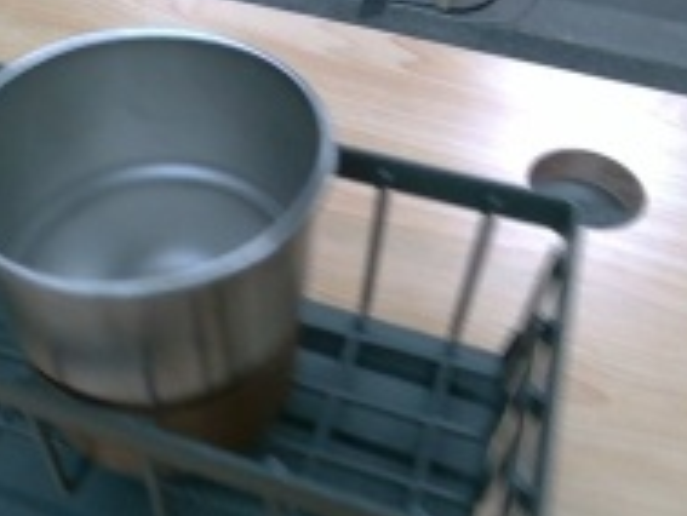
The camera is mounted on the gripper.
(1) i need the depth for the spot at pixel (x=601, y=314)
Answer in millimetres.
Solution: The z-distance from the camera to the spot at pixel (x=601, y=314) is 304 millimetres.
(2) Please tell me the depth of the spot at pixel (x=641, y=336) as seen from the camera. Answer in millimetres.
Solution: The spot at pixel (x=641, y=336) sits 299 millimetres from the camera.
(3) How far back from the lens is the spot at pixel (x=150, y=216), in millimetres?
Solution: The z-distance from the camera to the spot at pixel (x=150, y=216) is 203 millimetres.
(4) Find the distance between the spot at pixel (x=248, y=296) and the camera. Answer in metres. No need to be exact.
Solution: The spot at pixel (x=248, y=296) sits 0.14 metres from the camera.
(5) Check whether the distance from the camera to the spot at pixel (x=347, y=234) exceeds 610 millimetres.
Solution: no
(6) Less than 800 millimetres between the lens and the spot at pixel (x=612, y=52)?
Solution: no
